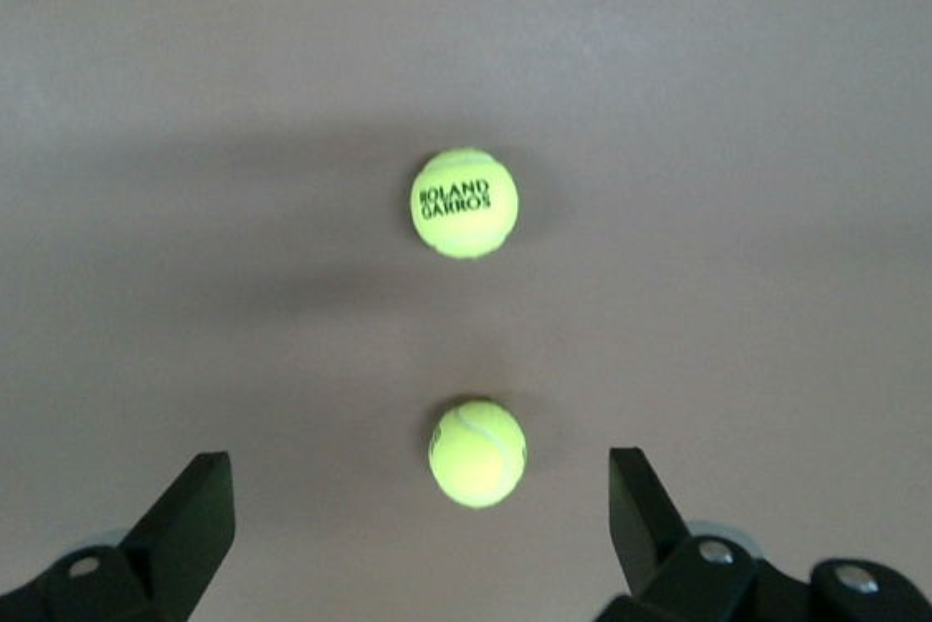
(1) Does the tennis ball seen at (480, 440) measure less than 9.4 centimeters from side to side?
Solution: Yes.
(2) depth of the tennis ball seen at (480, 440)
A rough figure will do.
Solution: About 42 centimeters.
